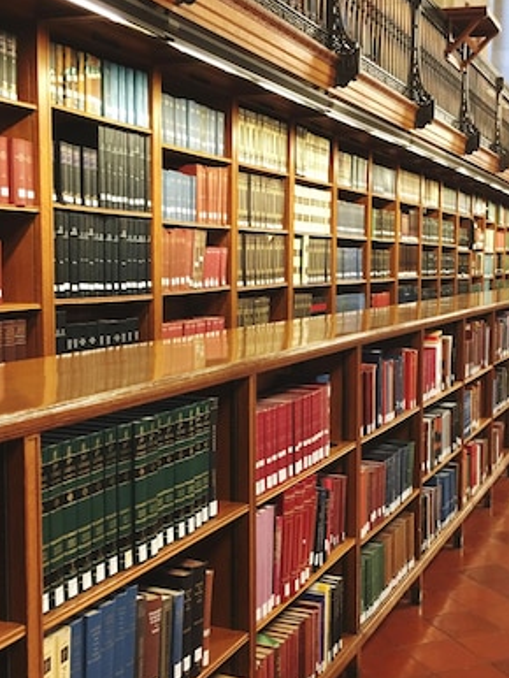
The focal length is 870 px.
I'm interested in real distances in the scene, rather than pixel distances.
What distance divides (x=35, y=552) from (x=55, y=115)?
9.22 feet

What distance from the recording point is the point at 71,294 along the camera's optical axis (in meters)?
3.84

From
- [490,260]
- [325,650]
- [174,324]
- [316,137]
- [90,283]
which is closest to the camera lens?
[325,650]

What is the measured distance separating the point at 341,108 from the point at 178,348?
3.65 meters

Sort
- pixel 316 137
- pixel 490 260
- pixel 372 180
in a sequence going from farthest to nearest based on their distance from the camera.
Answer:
1. pixel 490 260
2. pixel 372 180
3. pixel 316 137

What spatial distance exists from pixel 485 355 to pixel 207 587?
333 cm

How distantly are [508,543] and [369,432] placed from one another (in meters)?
1.78

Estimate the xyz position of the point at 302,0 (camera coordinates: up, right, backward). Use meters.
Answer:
(2.09, 0.30, -5.41)

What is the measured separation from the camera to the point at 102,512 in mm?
1701

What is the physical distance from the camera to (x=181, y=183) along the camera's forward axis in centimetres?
460

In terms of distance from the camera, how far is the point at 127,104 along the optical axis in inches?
164

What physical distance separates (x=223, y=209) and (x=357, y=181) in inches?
93.6

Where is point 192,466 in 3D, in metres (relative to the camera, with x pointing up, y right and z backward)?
(-0.29, -0.14, -1.99)

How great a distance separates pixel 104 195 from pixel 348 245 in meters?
3.66

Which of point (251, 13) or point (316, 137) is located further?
point (316, 137)

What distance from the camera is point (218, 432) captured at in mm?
2168

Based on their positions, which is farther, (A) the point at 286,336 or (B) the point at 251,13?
(B) the point at 251,13

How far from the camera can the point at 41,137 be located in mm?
3526

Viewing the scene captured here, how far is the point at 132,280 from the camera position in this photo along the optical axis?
4.21m

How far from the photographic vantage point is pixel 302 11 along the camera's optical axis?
5.36 meters

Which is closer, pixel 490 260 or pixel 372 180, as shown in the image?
pixel 372 180

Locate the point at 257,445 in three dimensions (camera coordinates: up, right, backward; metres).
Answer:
(-0.28, 0.01, -2.29)

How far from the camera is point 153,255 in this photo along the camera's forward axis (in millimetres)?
4323
